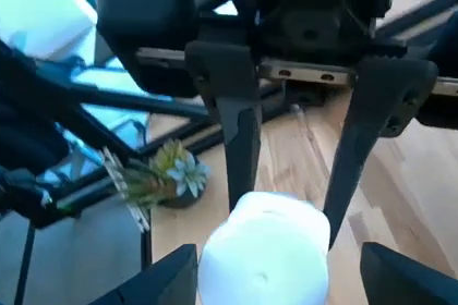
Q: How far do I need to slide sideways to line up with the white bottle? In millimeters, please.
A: 8 to the left
